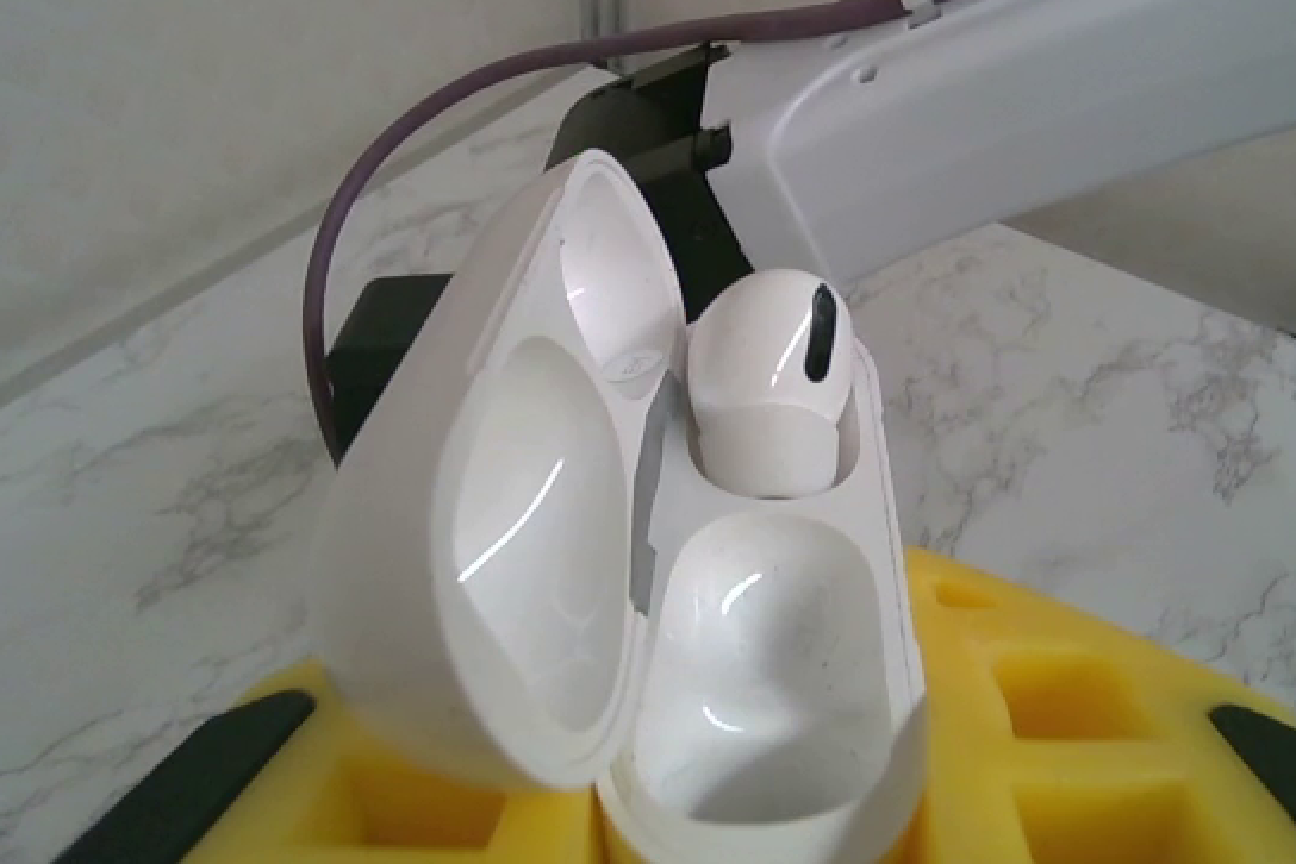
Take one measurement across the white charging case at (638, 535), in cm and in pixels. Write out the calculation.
Actual size ~ 4.1 cm
Opposite edges: (390, 386), (923, 707)
Size in pixels = sqrt((923 - 390)**2 + (707 - 386)**2) = 622 px
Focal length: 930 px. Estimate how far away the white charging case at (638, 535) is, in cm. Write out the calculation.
Distance = focal length * actual size / size in pixels = 930 * 4.1 / 622 = 6.1 cm
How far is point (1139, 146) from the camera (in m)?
0.213
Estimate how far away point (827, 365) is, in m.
0.082
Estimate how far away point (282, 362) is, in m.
0.549
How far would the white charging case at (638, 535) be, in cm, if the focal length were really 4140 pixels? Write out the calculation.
Distance = focal length * actual size / size in pixels = 4140 * 4.1 / 622 = 27.3 cm
